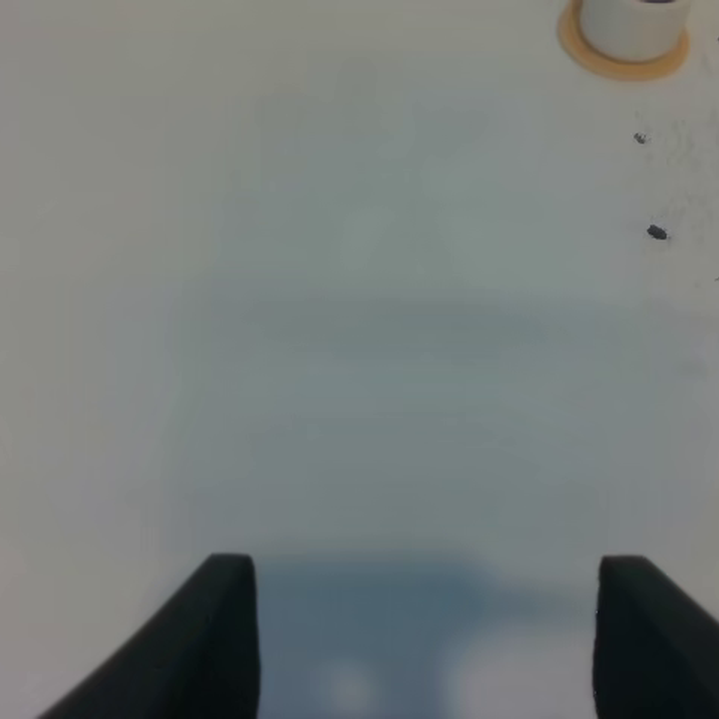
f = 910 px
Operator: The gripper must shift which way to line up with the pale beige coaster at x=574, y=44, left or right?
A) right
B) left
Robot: A)
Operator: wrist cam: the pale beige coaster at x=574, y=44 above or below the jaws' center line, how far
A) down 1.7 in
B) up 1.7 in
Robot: B)
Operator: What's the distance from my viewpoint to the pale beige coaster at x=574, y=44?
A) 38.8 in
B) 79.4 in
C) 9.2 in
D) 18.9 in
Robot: D)
